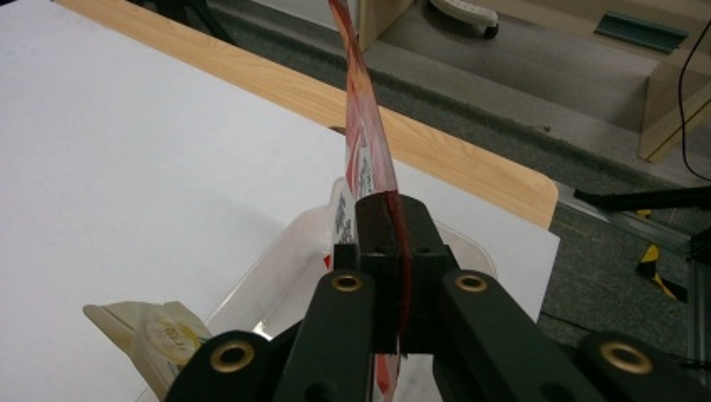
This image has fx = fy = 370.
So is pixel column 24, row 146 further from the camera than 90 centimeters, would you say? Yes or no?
no

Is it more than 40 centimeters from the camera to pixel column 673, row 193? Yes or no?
yes

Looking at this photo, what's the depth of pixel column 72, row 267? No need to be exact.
roughly 30 centimeters

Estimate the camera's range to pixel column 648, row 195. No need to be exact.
roughly 103 centimeters

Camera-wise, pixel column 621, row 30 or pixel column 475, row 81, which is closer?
pixel column 621, row 30

